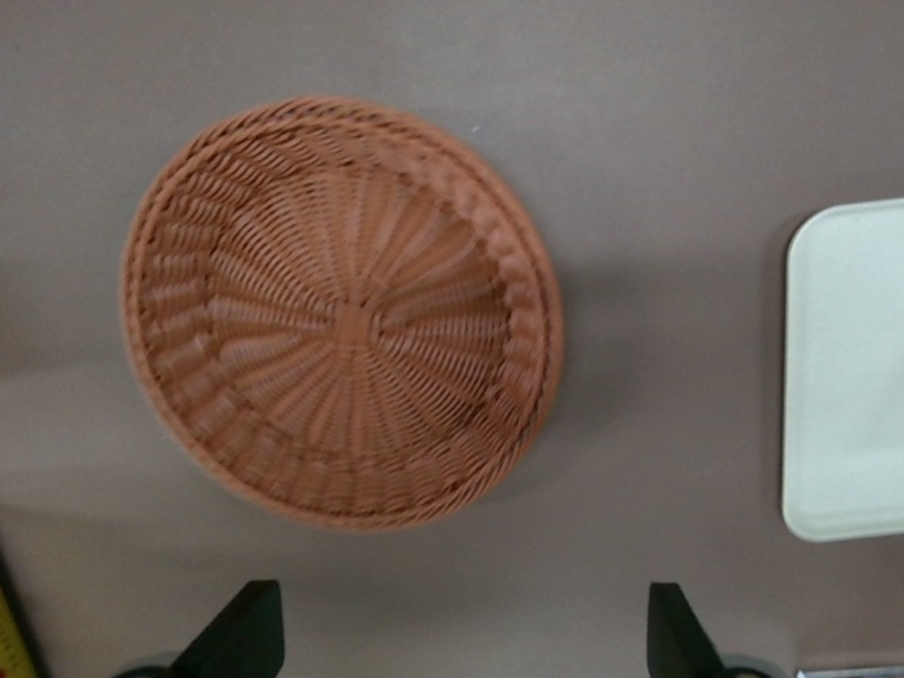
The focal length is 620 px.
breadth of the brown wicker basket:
0.287 metres
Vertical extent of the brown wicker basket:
0.061 metres
